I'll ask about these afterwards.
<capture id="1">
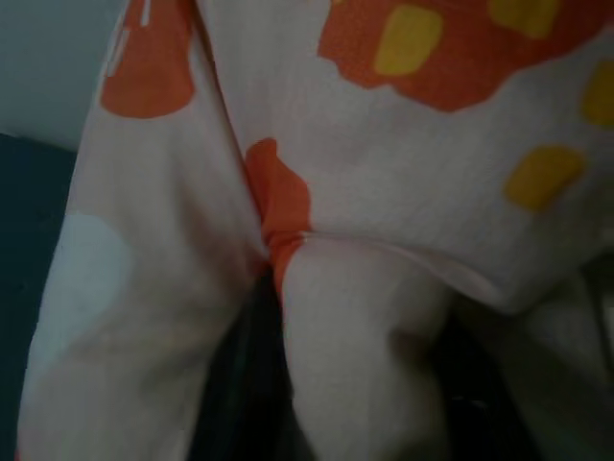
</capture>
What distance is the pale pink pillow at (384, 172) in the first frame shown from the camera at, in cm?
approx. 6.3 cm
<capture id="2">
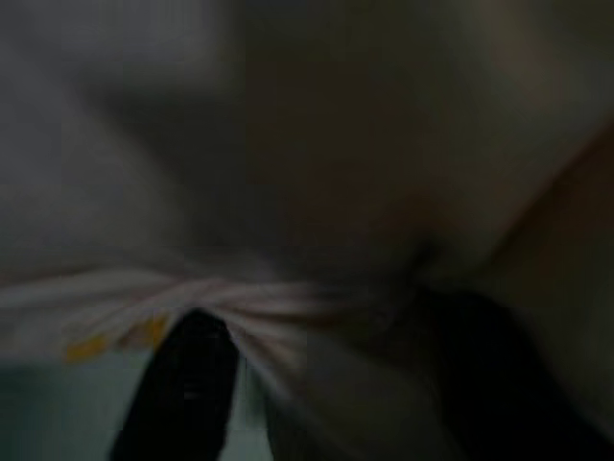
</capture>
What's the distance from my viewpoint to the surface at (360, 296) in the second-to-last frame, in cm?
approx. 6.1 cm
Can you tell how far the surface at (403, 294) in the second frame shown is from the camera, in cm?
approx. 8.4 cm
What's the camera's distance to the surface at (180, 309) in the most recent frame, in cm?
approx. 9.1 cm
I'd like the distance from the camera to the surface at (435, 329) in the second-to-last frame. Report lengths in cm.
approx. 6.6 cm
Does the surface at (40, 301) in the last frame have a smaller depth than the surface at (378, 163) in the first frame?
nope
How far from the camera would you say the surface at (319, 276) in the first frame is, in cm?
approx. 6.5 cm
